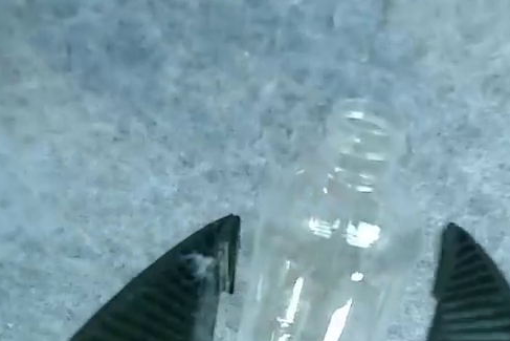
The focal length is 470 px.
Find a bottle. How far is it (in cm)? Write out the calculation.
Position in the image: (363, 224)
Edges: (254, 238), (412, 267)
Size in the image = √((412 - 254)² + (267 - 238)²) = 161 px
Actual size ≈ 5.1 cm
Depth = focal length × actual size / size in the image = 470 × 5.1 / 161 = 14.9 cm
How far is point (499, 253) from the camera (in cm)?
14.5
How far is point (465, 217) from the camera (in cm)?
14.1
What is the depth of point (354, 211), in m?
0.139
